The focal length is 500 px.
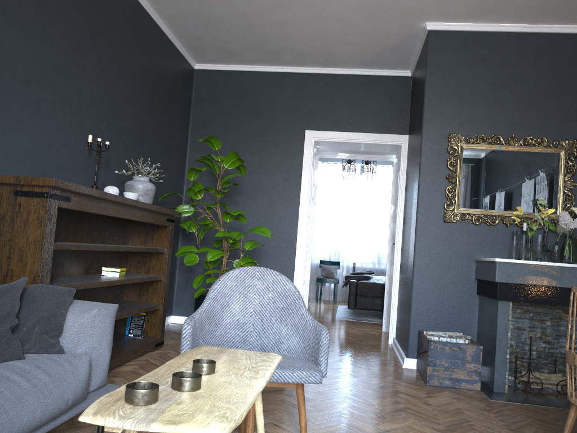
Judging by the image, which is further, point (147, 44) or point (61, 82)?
point (147, 44)

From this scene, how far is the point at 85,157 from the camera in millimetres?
3628

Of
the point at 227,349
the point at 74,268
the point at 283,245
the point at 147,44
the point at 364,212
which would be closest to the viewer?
the point at 227,349

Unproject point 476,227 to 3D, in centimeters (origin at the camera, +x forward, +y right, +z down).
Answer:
(426, 160, 3)

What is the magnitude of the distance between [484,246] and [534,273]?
665 millimetres

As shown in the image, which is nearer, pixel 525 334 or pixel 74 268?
pixel 74 268

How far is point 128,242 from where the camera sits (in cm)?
433

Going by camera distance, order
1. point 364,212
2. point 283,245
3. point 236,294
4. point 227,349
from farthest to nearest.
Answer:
1. point 364,212
2. point 283,245
3. point 236,294
4. point 227,349

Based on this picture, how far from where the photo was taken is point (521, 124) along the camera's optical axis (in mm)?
4270

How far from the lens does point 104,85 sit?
383 centimetres

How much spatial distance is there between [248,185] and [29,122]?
9.60ft

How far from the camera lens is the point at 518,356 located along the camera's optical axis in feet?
13.5

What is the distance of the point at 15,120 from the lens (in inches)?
113

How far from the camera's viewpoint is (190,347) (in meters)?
2.12

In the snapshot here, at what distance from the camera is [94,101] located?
3698 millimetres

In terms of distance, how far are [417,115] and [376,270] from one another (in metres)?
5.51

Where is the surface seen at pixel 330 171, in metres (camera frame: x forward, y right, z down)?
(10.17, 0.85, -1.07)

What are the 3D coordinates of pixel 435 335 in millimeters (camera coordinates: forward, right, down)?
(3926, 1158, 869)

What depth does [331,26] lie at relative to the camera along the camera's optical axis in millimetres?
4605

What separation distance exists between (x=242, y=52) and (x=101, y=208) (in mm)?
2975

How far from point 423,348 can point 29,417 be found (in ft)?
9.85

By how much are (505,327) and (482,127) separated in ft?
5.64
